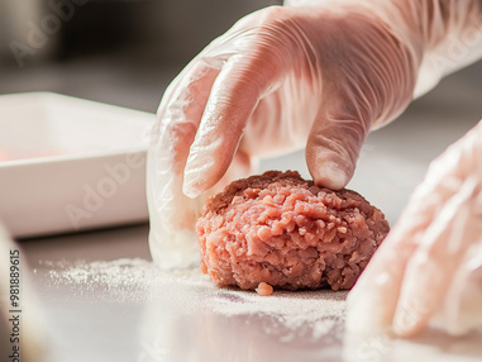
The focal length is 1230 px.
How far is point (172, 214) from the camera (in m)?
0.634
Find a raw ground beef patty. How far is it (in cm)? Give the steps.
Position in the image: (286, 234)
Endpoints: (197, 234), (385, 234)
Size in the image = 385 - 197 = 188 px
True size ≈ 8.8 cm
Distance = focal length · true size / size in the image = 1230 · 8.8 / 188 = 57.6 cm
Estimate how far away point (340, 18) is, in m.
0.676
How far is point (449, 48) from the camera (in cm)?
76.7
